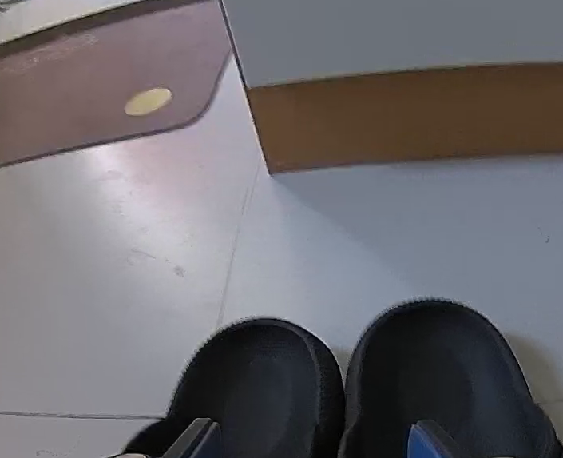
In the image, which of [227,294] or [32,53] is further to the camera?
[32,53]

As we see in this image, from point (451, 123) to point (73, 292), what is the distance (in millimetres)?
330

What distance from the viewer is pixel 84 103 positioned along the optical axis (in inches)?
28.20

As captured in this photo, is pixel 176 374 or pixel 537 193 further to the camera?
pixel 537 193

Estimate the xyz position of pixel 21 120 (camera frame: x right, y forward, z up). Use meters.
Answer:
(-0.348, 0.735, 0.152)

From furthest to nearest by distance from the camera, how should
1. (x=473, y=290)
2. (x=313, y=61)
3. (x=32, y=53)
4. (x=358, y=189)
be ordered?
(x=32, y=53) → (x=358, y=189) → (x=313, y=61) → (x=473, y=290)

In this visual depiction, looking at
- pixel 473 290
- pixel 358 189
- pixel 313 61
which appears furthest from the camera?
pixel 358 189

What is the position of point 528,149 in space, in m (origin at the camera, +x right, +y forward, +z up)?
(0.199, 0.452, 0.069)

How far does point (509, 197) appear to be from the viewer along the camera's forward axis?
0.430m

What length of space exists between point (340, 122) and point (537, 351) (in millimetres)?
232

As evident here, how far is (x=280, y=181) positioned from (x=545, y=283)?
0.766ft

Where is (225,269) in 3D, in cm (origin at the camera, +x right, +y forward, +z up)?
(-4.2, 43.9, -3.0)

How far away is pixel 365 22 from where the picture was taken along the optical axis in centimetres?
39.1

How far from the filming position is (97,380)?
15.30 inches

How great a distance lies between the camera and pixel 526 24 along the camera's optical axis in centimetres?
37.2

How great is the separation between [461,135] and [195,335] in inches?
10.09

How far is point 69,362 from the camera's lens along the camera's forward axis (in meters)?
0.406

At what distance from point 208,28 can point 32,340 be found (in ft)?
1.708

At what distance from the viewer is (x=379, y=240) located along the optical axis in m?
0.426

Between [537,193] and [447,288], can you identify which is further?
[537,193]

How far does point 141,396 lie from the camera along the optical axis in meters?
0.370

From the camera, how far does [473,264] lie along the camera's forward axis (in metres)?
0.389

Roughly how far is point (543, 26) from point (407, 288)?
0.209 metres
